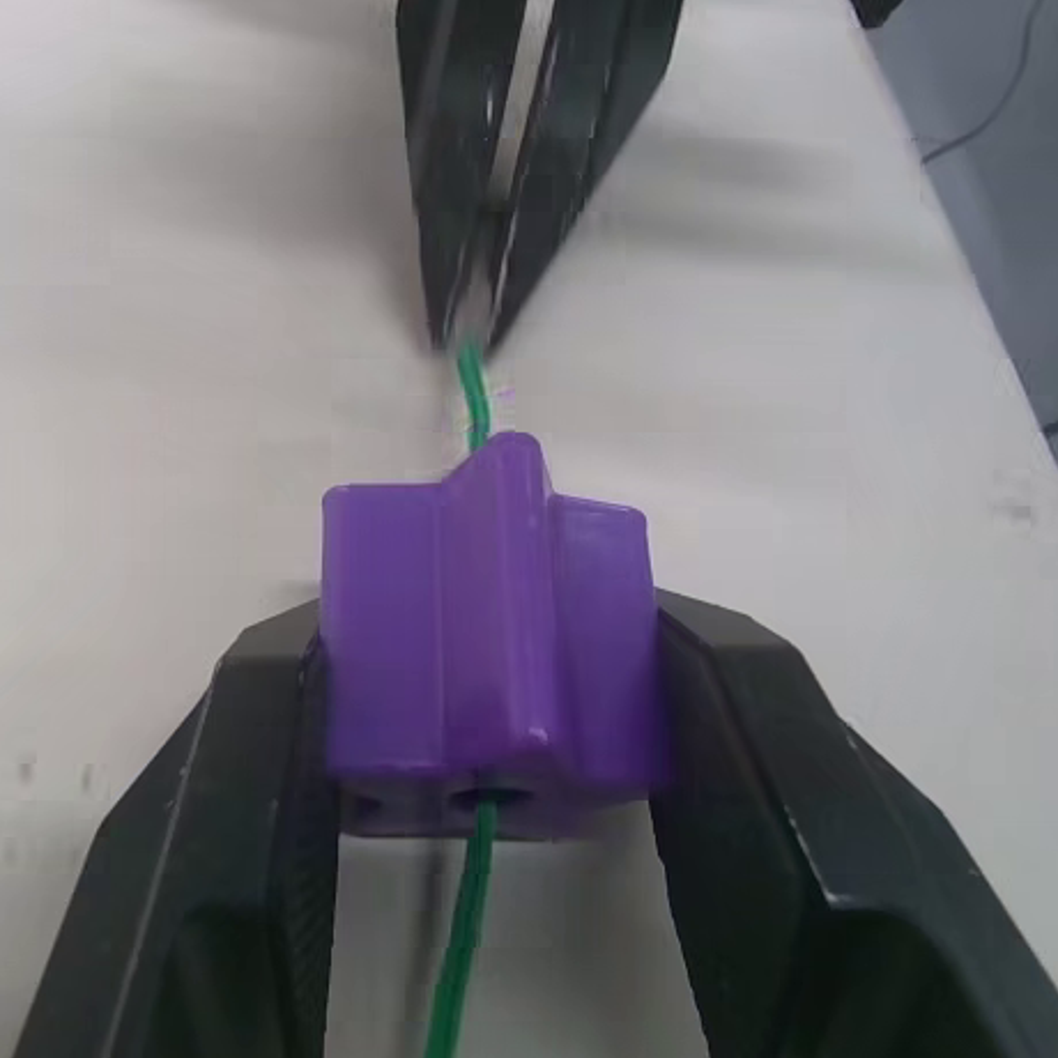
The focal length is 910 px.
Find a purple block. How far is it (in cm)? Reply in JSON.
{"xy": [488, 599], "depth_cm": 7.7}
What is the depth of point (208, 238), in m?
0.130
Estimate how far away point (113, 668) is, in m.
0.097
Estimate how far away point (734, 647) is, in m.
0.075
